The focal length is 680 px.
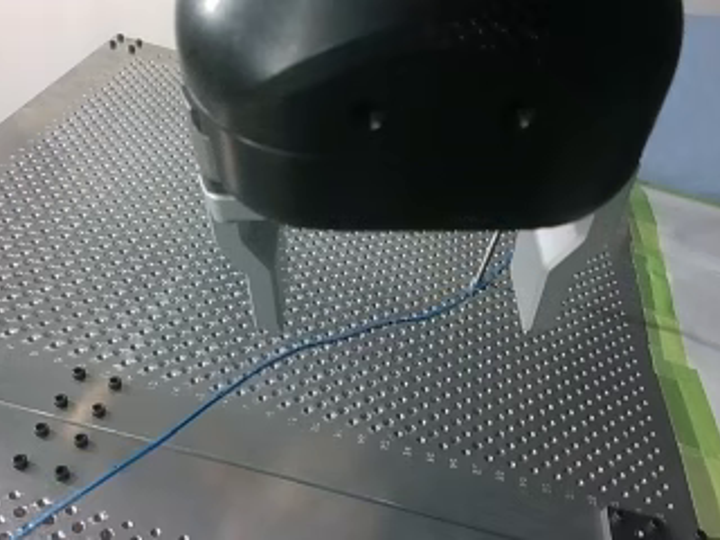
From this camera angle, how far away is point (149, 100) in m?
0.945

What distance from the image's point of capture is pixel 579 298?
0.797 meters

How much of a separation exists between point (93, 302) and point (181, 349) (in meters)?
0.097

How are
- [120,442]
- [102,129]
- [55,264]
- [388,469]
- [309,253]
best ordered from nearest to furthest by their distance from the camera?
[120,442], [388,469], [55,264], [309,253], [102,129]

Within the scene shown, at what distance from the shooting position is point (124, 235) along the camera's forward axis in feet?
2.318

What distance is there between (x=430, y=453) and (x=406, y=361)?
0.107 meters

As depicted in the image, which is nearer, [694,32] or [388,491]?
[388,491]

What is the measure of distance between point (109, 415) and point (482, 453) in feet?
1.014

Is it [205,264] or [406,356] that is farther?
[205,264]

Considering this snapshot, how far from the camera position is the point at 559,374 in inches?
26.98

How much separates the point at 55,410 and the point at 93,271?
0.564 ft

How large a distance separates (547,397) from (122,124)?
0.615 m

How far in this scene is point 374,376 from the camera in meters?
0.627

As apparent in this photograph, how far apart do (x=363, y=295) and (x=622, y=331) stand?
295 mm

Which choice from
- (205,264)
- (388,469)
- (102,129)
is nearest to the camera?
(388,469)

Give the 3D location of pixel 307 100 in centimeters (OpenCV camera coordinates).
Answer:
(-0.7, -2.3, 9.5)

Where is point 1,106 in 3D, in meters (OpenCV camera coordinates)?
(-0.902, -0.410, 1.727)

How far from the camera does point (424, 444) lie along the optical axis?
57.7 cm

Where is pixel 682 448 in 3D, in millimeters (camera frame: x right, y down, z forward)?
(301, 167, 641)

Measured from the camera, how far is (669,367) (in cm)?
73.3

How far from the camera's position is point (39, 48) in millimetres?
1614

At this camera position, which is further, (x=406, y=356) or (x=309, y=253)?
(x=309, y=253)

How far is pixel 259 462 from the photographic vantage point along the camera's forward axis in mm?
526
